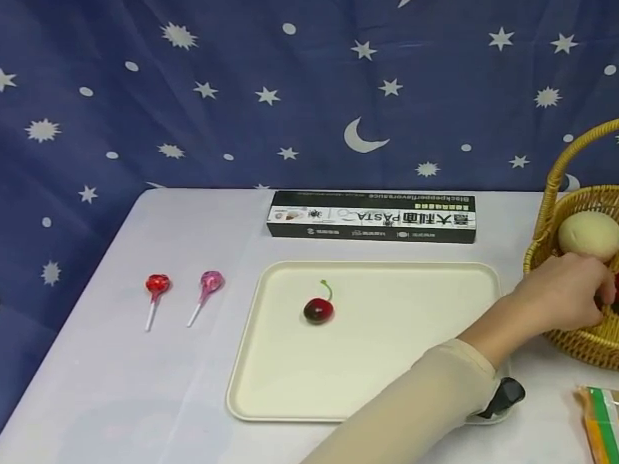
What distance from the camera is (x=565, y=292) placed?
395 mm

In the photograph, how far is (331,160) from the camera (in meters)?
0.685

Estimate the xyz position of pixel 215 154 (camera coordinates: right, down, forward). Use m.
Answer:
(-0.125, -0.120, 0.702)

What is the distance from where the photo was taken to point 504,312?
1.312 feet

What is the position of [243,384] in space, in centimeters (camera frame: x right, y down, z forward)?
(-6.7, 18.4, 54.9)

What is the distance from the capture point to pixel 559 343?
0.490 m

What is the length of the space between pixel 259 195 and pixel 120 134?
200 millimetres

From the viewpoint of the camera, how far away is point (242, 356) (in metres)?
0.572

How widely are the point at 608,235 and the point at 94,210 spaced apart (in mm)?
686

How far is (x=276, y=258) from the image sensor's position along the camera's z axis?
65.7cm

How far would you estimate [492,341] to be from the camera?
38.0 cm

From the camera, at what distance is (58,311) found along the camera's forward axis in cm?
66.3

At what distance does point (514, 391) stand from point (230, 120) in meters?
0.486

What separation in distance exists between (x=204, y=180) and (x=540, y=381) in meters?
0.556

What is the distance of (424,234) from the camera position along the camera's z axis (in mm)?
624

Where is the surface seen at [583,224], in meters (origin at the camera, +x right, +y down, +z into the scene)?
(0.332, -0.009, 0.528)
